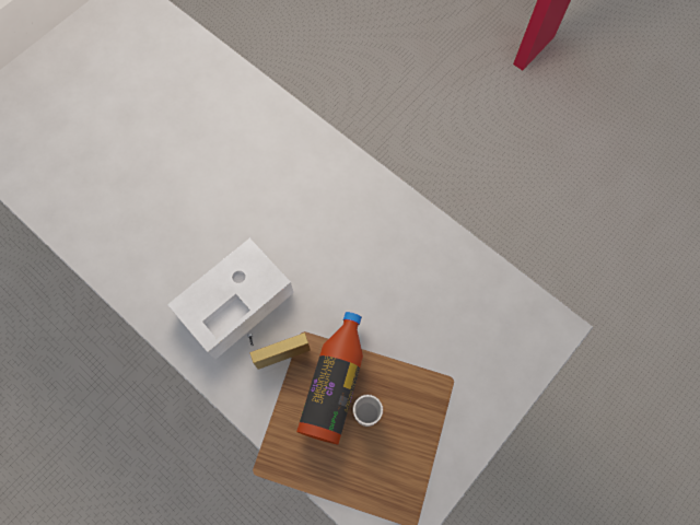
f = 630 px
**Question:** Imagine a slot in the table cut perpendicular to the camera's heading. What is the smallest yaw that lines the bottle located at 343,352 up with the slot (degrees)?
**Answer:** 74

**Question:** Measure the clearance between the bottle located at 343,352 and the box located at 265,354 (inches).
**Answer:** 0.8

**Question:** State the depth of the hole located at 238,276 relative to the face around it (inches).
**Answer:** 0.6

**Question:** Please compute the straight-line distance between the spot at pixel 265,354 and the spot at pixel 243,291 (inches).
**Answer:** 4.5

